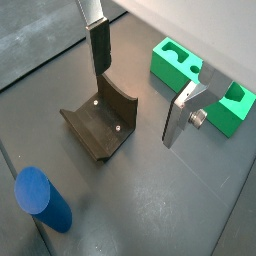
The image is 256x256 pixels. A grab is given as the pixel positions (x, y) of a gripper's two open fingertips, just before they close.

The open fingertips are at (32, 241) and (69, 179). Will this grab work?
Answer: Yes

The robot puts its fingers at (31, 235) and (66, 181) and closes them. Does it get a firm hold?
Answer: Yes

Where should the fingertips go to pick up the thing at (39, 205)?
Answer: [[23, 221], [60, 178]]

